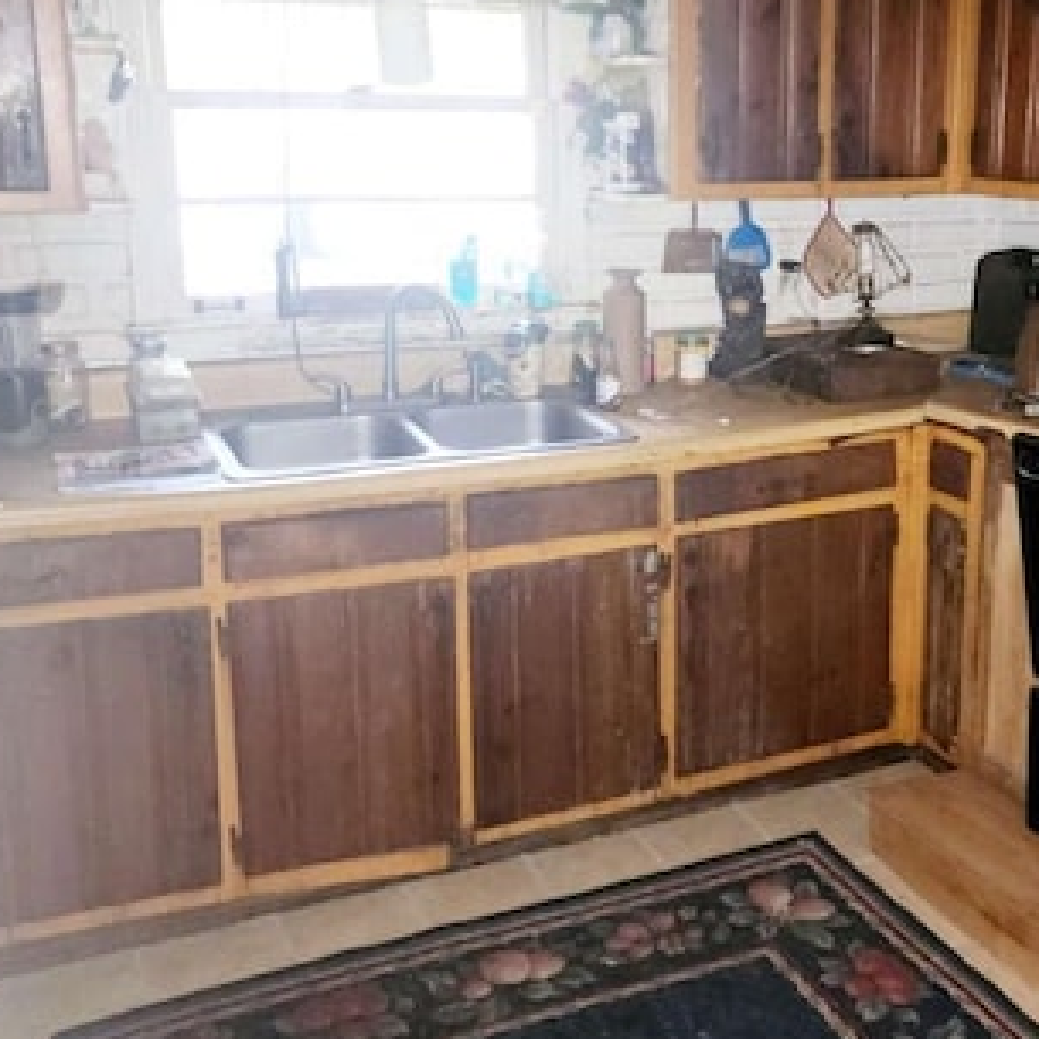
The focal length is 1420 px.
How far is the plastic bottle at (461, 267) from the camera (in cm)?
320.9
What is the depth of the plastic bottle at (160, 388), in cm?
278.9
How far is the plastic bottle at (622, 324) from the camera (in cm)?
327.9
